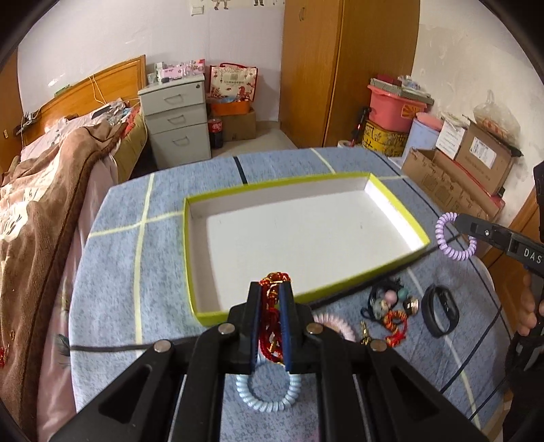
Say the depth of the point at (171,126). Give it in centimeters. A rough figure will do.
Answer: 105 cm.
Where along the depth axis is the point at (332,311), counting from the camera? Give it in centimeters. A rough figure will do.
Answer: 19 cm.
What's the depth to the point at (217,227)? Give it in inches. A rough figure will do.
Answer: 10 in.
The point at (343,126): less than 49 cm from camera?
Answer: No.
